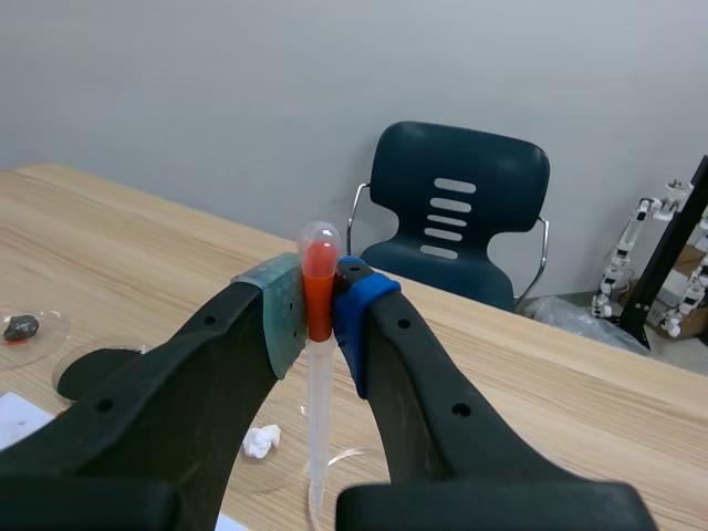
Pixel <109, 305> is 0 centimetres above the table.
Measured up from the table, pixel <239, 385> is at 28 centimetres.
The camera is 35 centimetres above the table.
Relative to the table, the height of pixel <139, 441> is 29 centimetres.
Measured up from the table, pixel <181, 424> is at 29 centimetres.
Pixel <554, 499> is 31 centimetres above the table.
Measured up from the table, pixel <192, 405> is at 29 centimetres.
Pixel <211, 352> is 29 centimetres above the table.
